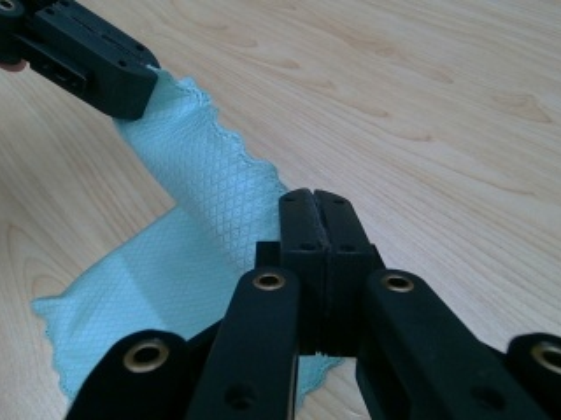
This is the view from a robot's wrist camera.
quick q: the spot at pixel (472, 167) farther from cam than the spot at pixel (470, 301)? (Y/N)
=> Y
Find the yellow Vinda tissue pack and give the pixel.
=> Not in frame
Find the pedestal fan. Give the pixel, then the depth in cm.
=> Can't see any pedestal fan
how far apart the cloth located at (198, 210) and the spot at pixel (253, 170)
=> Roughly 2.3 centimetres
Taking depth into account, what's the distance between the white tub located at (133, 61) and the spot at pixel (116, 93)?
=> Can't see any white tub
